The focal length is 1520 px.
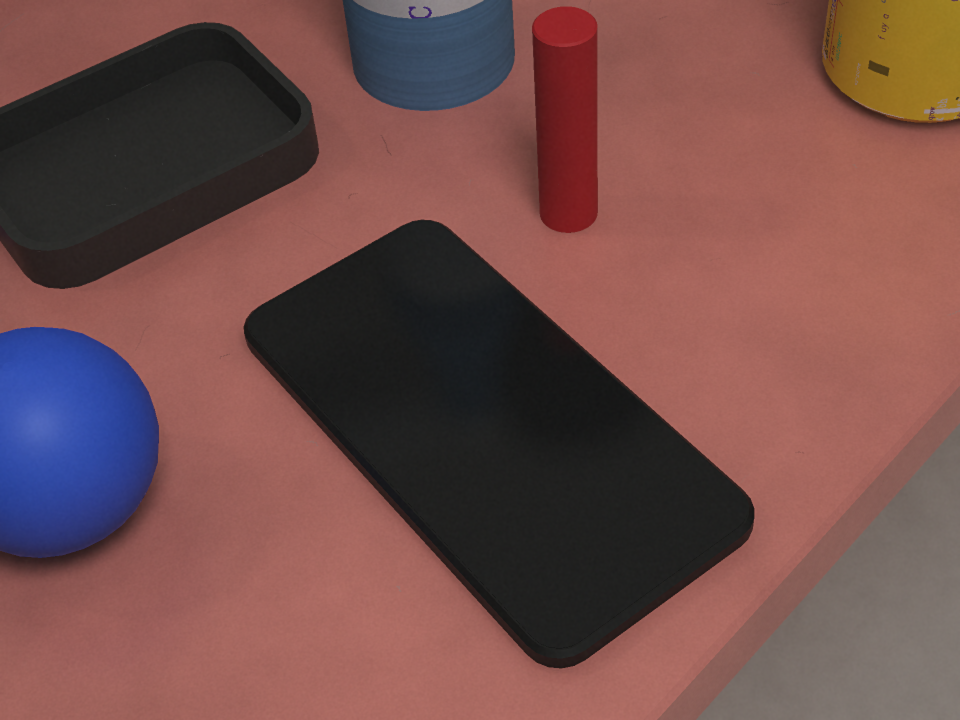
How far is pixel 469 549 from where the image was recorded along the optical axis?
1.334 feet

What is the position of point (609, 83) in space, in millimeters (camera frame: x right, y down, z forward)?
(46, -99, 544)

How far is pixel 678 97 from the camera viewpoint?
53.6 centimetres

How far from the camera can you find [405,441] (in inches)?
17.01

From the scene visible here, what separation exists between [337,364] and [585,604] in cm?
11.1

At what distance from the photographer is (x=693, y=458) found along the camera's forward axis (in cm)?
42.2

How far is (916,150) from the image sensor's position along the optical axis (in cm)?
51.1

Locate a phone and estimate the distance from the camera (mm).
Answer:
(500, 440), 430 mm

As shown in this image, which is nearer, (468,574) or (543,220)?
(468,574)

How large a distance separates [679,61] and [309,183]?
0.467 ft

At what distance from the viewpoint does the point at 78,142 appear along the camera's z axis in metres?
0.54

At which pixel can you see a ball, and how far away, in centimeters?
[69,441], 38.3 centimeters

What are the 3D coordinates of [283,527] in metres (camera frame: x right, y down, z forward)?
(-0.055, 0.047, 0.425)

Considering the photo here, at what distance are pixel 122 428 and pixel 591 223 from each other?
17.6cm

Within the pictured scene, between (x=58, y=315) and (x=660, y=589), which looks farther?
(x=58, y=315)

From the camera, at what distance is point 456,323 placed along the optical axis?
1.511 feet

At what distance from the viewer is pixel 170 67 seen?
1.823ft

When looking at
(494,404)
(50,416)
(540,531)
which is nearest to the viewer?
(50,416)

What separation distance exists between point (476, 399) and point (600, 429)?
3.8 cm
